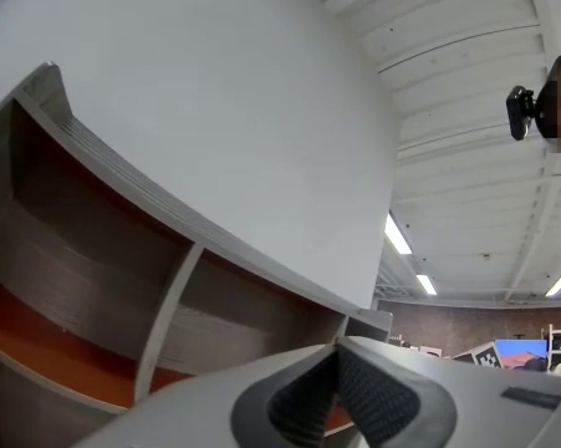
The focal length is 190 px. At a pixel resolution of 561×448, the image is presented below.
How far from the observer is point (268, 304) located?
1.234 ft

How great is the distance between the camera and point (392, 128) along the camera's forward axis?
1.028 m

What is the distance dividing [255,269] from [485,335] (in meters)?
5.608

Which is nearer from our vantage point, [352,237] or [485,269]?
[352,237]

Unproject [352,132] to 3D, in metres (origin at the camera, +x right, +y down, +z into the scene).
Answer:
(0.272, -0.377, 0.692)

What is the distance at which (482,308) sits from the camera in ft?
8.484

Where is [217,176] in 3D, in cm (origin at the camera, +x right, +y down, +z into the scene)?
(-12.4, -9.3, 37.0)

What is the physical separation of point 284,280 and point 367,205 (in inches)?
22.29

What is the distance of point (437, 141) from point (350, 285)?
5.169 ft

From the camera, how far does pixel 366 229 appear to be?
26.13 inches

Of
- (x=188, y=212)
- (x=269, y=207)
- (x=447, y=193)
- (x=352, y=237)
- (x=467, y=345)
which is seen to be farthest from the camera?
(x=467, y=345)

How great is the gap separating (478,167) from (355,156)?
1.560 m

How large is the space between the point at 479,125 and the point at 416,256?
2.479 meters

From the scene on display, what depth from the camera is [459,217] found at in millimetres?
1626

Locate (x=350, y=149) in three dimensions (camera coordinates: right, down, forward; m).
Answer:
(0.251, -0.287, 0.663)

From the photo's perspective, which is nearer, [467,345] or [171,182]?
[171,182]

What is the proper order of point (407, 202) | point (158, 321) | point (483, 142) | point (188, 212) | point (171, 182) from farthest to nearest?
point (407, 202)
point (483, 142)
point (171, 182)
point (188, 212)
point (158, 321)

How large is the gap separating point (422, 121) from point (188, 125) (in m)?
1.660

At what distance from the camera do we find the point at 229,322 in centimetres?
32.5

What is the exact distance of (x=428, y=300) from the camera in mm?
3675

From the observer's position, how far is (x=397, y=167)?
5.407 ft

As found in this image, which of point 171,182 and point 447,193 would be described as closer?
point 171,182

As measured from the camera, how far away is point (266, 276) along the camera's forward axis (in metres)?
0.248
